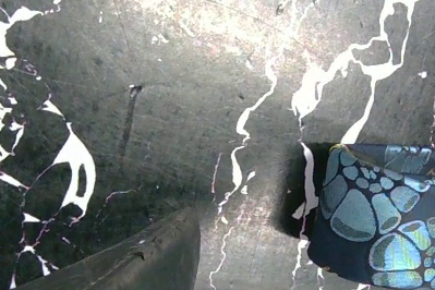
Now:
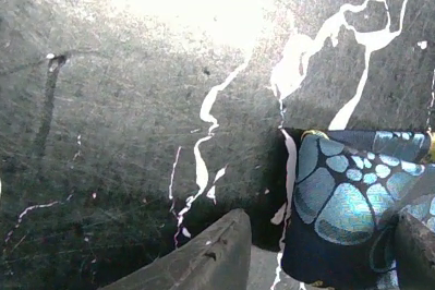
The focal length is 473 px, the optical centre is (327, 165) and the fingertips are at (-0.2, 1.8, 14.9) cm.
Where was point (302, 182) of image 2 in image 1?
[327, 186]
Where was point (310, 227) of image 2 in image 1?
[327, 222]
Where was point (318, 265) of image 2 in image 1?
[334, 256]
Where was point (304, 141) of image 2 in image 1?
[331, 152]
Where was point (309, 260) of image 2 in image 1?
[327, 250]
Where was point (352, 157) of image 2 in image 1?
[361, 168]
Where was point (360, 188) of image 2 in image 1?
[366, 195]
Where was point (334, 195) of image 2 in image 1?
[345, 198]
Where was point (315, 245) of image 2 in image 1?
[331, 238]
